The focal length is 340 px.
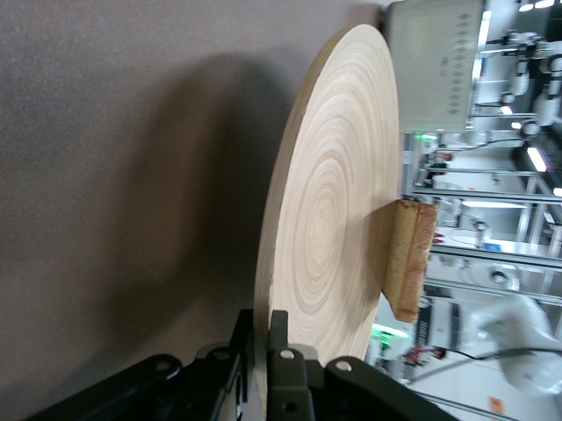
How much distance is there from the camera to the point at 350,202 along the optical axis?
311 millimetres

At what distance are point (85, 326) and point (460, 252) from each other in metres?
1.56

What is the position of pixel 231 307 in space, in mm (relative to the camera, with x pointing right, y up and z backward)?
(-36, -65, -236)

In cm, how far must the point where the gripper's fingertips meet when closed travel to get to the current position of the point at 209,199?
8.7

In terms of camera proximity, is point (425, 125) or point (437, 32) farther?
point (425, 125)

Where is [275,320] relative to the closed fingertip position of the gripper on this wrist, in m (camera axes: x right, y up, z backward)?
(0.007, 0.016, 0.017)

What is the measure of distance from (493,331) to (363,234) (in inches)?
25.45

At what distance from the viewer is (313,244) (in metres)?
0.26

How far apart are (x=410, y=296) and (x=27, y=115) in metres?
0.37

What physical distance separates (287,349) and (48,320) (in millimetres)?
87

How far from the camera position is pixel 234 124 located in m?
0.22

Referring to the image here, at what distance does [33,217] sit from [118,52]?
0.241 feet

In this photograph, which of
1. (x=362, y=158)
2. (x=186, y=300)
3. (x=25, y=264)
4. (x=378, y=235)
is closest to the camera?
(x=25, y=264)

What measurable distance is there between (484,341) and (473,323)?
0.04 meters

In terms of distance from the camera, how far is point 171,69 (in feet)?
0.54

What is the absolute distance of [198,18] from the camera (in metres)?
0.18

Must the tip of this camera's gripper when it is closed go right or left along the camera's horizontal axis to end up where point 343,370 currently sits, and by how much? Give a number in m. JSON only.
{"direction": "right", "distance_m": 0.029}

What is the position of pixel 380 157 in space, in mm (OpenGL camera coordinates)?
(96, 56, -336)

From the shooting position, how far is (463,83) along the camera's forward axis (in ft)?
2.04

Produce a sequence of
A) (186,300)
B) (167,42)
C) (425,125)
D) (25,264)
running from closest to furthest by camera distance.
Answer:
1. (25,264)
2. (167,42)
3. (186,300)
4. (425,125)

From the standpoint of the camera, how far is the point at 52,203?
11.9 cm

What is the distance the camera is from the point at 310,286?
0.26 meters

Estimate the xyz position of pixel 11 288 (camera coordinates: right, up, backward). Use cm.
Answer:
(-8.8, -2.4, -11.0)

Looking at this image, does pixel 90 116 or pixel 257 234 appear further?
pixel 257 234

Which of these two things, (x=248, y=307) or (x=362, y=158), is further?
(x=362, y=158)

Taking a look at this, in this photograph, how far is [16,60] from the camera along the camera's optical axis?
0.345 ft

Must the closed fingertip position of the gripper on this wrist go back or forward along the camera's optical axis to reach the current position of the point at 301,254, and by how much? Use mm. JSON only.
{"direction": "forward", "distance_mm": 77}
